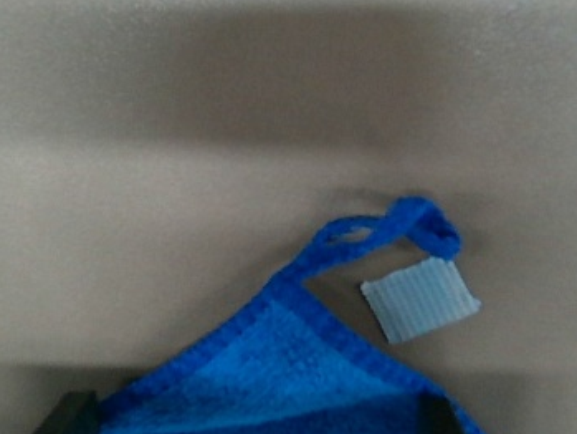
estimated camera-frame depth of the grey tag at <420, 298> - 0.149m
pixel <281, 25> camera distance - 0.134m
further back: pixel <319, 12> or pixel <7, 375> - Pixel <7, 375>
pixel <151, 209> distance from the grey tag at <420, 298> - 0.065m
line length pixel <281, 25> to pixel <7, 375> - 0.108m
